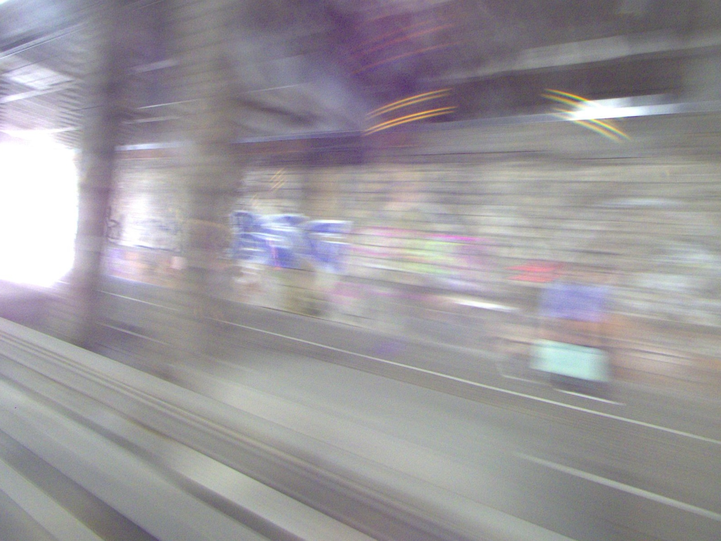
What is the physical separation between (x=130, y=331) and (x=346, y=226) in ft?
16.5

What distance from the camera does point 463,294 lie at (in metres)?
8.60

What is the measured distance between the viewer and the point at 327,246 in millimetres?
10585

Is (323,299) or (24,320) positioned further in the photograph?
(323,299)

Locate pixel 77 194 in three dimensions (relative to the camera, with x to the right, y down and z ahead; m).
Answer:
(-2.64, -0.68, 4.29)

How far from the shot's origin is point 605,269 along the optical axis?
7319 millimetres

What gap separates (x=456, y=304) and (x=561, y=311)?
9.51ft

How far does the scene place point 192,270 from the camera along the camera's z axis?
3.30m

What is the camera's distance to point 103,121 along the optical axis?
14.4 feet

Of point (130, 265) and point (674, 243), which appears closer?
point (674, 243)

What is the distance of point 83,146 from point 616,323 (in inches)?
296

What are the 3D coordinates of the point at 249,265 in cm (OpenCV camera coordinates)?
(-293, -13, 1192)

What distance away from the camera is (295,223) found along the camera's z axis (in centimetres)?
1115

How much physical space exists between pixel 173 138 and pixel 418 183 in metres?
6.56

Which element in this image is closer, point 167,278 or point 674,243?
point 167,278

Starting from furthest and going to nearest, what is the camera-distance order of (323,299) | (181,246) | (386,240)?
(323,299), (386,240), (181,246)

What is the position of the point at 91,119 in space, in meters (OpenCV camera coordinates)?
(-2.49, -1.34, 4.26)

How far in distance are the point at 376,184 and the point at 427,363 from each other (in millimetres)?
4519

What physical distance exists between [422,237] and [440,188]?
40.2 inches

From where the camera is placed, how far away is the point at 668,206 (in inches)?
272

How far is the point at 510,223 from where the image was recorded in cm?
824

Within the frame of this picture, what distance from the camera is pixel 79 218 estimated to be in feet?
14.0

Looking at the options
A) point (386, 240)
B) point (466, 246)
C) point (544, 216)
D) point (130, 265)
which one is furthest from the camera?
point (130, 265)
